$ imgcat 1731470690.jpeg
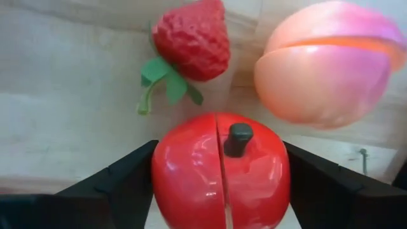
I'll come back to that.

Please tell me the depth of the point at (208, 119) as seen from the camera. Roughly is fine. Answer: 9 cm.
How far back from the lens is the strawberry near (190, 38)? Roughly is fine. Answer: 7 cm.
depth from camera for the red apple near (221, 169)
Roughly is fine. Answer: 7 cm.
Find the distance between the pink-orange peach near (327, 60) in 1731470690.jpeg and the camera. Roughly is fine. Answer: 7 cm.
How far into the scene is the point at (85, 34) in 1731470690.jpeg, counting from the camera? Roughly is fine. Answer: 9 cm.
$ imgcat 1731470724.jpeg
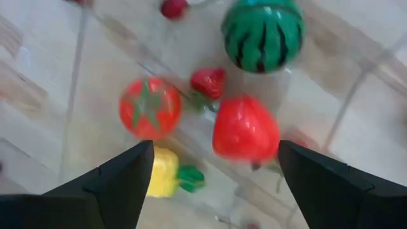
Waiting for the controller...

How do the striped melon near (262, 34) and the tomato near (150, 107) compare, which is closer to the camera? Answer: The striped melon.
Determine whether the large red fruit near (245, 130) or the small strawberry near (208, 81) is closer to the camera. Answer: The large red fruit.
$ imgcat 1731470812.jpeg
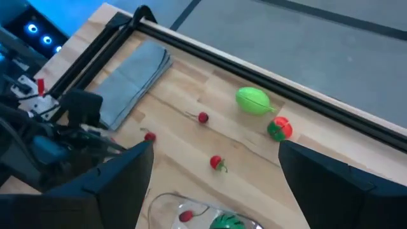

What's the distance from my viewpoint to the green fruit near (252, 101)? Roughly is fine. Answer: 39 cm.
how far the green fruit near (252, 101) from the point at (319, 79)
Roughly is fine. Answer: 112 cm.
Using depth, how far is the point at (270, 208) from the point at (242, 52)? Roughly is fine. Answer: 130 cm.
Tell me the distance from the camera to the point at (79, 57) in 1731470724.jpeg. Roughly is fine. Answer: 22 cm.
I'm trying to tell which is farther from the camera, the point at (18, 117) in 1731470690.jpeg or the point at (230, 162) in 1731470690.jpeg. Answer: The point at (18, 117) in 1731470690.jpeg.
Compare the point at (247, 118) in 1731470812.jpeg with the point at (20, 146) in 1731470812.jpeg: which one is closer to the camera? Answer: The point at (20, 146) in 1731470812.jpeg.
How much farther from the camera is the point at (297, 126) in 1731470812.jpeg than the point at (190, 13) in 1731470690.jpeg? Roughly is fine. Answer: 32 cm.
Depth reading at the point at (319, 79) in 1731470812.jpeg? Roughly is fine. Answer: 130 cm.
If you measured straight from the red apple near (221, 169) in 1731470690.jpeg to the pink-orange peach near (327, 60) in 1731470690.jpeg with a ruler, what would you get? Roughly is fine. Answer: 5 cm.
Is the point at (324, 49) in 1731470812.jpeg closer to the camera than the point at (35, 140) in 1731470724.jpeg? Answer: No.
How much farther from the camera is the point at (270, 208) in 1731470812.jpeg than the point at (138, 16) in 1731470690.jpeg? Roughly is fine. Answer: 26 cm.
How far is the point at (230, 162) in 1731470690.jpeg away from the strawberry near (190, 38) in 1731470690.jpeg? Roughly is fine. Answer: 5 cm.
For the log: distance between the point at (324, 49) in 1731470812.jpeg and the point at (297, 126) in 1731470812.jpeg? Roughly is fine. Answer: 125 cm.
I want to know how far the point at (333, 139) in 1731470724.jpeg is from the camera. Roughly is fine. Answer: 21 cm.
